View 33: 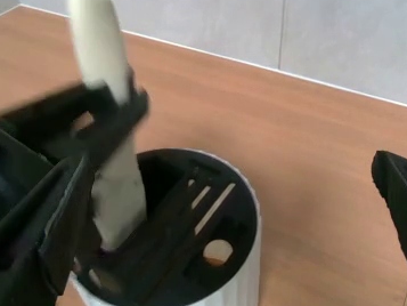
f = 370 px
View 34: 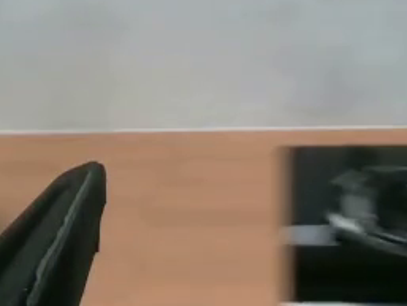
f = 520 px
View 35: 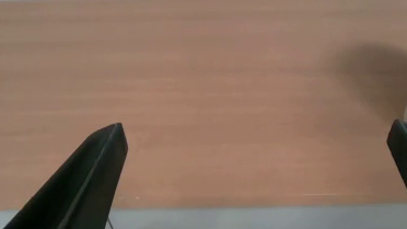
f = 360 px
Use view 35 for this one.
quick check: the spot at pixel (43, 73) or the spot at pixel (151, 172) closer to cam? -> The spot at pixel (151, 172).
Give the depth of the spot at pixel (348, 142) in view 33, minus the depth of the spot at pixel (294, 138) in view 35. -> 18.3 centimetres.
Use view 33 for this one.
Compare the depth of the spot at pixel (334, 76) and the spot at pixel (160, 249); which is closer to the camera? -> The spot at pixel (160, 249).
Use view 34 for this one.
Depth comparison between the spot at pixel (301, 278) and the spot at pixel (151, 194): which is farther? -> The spot at pixel (151, 194).
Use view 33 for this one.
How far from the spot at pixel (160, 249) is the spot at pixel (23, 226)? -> 18.9 centimetres.
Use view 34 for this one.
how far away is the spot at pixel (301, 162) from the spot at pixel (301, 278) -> 25.0 centimetres.
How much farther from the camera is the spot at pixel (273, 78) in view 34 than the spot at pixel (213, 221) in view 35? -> 49.6 centimetres.
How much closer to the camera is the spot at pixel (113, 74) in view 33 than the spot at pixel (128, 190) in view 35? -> 12.8 centimetres.
